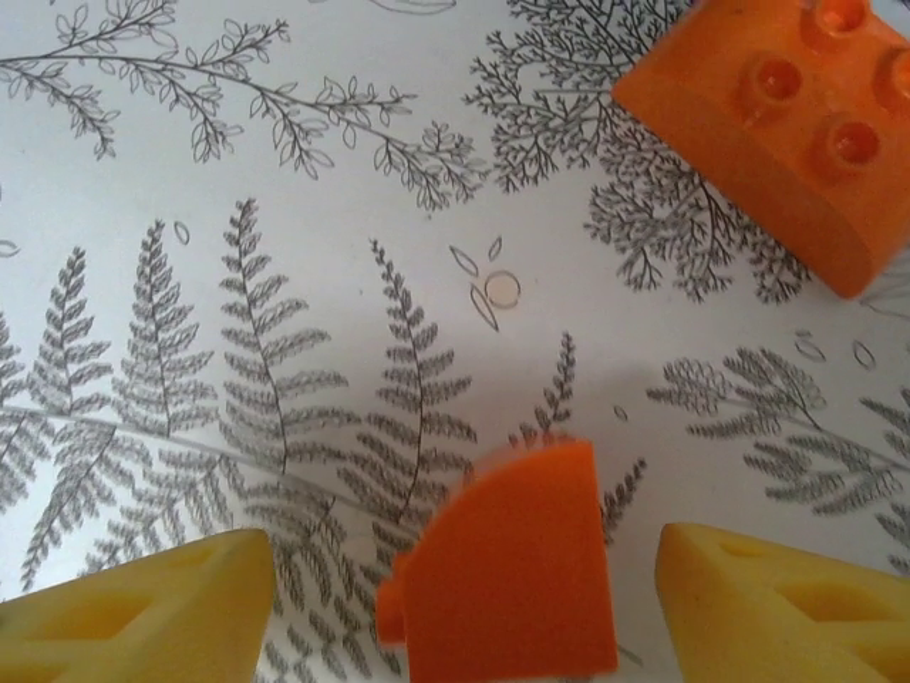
How far do the fingertips need to slide left or right to match up with the orange lego seen at [778, 96]? Round it.
=> Right by 0.05m
how far forward must the claw go to be level with the orange lego seen at [778, 96]
Round it.
=> 0.03m
